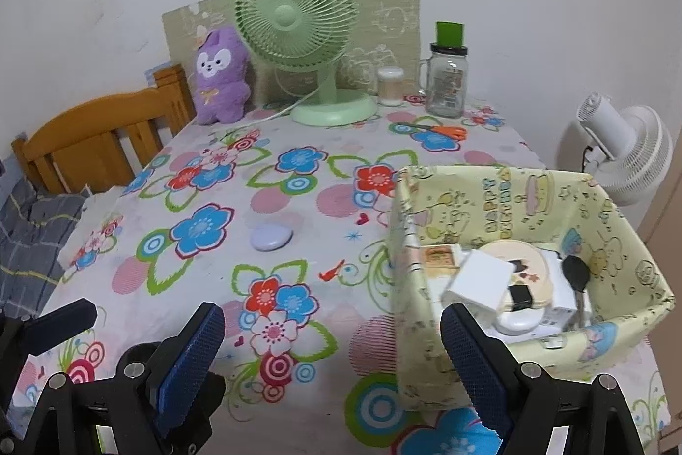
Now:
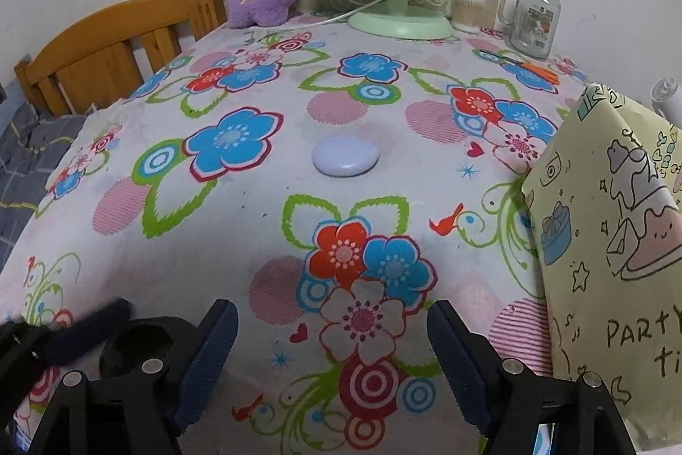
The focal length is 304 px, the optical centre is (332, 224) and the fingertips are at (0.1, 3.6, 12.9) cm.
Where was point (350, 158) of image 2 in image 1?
[273, 238]
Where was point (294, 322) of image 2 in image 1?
[236, 335]
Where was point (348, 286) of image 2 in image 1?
[267, 314]
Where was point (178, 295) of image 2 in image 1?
[172, 327]
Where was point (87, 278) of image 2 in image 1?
[112, 322]
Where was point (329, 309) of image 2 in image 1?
[256, 327]
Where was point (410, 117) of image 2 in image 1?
[319, 201]
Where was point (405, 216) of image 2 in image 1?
[304, 272]
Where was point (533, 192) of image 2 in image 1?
[390, 246]
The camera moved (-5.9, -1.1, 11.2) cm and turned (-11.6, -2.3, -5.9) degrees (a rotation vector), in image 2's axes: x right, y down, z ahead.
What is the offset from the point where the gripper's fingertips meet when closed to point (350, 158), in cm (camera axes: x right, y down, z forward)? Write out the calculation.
Match in image 1: (273, 238)
Lens distortion: small
Corrected for the turn = (273, 238) rotated by (11.6, 2.3, 5.9) degrees = (287, 171)
Disparity in x = 287 - 350 = -63 px
Pixels from centre = 287 - 332 = -45 px
Depth = (focal length * move right - pixels from centre * move ahead) / disparity = (304 * (-5.9) - (-45) * 11.2) / (-63) = (-1793.6 - (-504)) / (-63) = -1289.6 / (-63) = 20.5 cm
Right of the camera = (x - centre x) * depth / focal length = (350 - 332) * 20.5 / 304 = 1.2 cm
Down from the camera = (y - centre y) * depth / focal length = (158 - 224) * 20.5 / 304 = -4.5 cm
From the fingertips = (right, down, depth) - fingertips = (1.2, -4.5, 20.5) - (0.1, 3.6, 12.9) = (1.1, -8.1, 7.6) cm
Between the fingers? no
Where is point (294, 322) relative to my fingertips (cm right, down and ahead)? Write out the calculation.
Match in image 1: (236, 335)
Lens distortion: too large to triangulate
Estimated depth ≈ 13.9 cm
Right of the camera ≈ -1.8 cm
Down from the camera ≈ 4.7 cm
From the fingertips = (right, down, depth) - fingertips = (-1.8, 4.7, 13.9) - (0.1, 3.6, 12.9) = (-1.9, 1.1, 1.0) cm
Between the fingers? maybe
